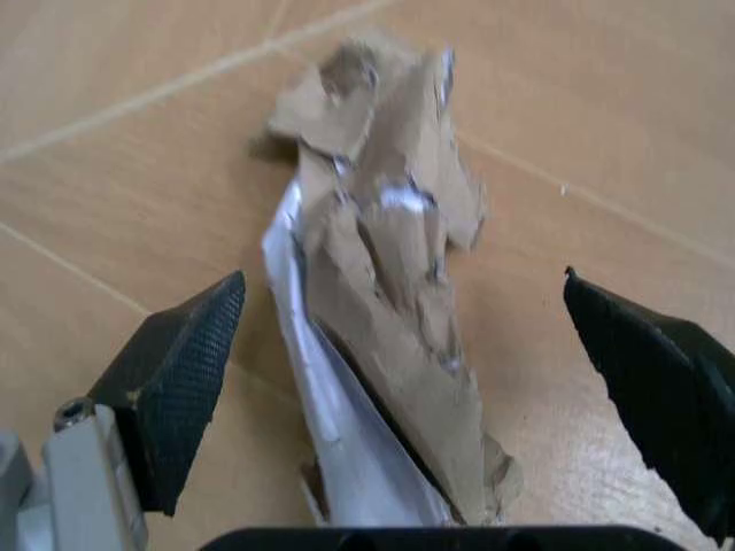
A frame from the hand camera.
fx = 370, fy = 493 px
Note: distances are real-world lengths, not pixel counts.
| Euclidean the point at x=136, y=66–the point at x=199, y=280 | 13.1 centimeters |
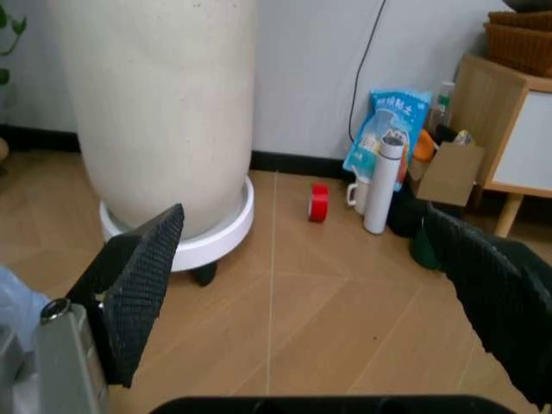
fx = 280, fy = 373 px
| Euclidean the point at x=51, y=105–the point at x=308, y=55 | 97.0 centimeters |
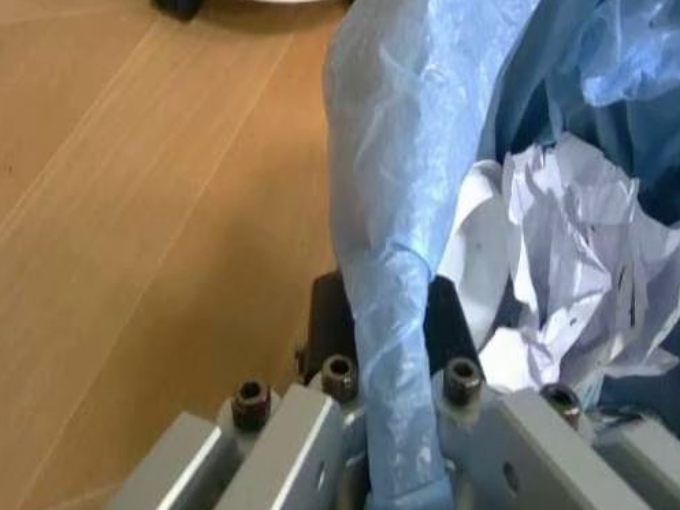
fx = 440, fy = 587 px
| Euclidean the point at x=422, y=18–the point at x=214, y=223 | 36.6 centimeters |
